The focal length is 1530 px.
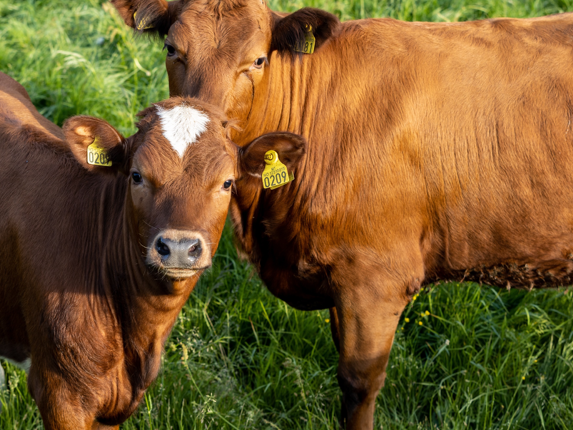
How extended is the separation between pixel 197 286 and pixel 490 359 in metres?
1.91

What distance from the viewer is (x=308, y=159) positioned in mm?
8076

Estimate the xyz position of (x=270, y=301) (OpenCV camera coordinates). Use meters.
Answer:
(-0.10, 0.55, 9.62)

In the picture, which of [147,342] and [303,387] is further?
[303,387]

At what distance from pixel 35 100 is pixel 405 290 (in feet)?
16.5

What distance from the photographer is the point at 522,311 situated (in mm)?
9572

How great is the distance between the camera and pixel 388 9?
12.9m

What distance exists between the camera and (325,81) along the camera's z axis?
27.3ft

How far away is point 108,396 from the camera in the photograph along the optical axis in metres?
6.38

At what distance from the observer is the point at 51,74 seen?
12245 millimetres

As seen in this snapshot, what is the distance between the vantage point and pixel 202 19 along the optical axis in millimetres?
7656

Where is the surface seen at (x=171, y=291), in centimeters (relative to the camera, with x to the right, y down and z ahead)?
(-47, 31, 624)

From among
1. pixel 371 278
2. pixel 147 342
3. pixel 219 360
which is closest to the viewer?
pixel 147 342

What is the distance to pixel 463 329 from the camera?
30.3 ft

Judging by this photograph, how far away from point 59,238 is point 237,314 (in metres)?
2.89

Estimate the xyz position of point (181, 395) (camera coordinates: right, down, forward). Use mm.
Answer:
(-579, 996, 8378)

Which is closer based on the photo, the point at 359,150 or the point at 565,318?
the point at 359,150

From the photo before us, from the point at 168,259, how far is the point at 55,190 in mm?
1703

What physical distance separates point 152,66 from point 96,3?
1614 mm

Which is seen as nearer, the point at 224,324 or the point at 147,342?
the point at 147,342

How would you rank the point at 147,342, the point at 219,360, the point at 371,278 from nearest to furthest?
the point at 147,342 → the point at 371,278 → the point at 219,360

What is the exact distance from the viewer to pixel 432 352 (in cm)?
938

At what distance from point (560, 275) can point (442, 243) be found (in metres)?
0.69
